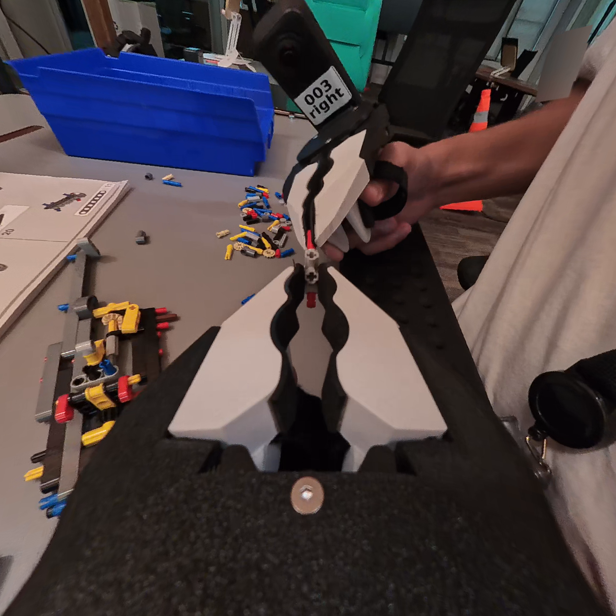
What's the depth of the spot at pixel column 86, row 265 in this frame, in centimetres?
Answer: Depth: 25.4 centimetres.
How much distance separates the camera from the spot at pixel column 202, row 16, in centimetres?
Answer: Maybe 467.0 centimetres.
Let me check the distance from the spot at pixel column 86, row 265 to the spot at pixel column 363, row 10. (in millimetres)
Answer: Close to 1244 millimetres.
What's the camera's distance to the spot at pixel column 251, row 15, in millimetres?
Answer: 2485 millimetres or so.
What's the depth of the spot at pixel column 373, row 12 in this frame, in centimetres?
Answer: Roughly 92.7 centimetres from the viewpoint.
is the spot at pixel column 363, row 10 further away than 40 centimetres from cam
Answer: yes
